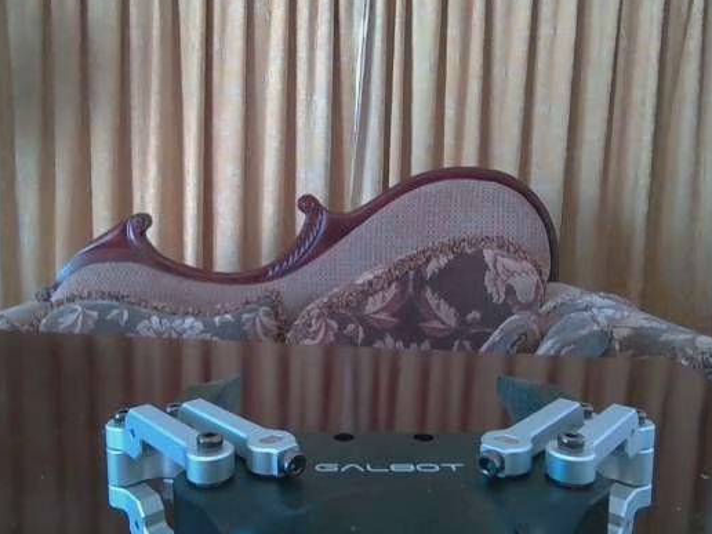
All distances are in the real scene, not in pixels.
The point at column 410, row 35 is how far from the point at column 26, row 512?
About 2.27 metres.
Give me the range from the camera to the point at column 574, row 185.
About 2.29 metres.
how far away is the point at column 155, row 76 from the camera in this shot
About 2.23 metres.
Estimate the distance between the camera and the point at column 26, row 512.
About 0.28 metres.
Along the viewing direction, how far away is the point at column 410, row 35?
About 2.22 metres.
Depth reading at the point at column 108, row 131?
About 2.27 metres.
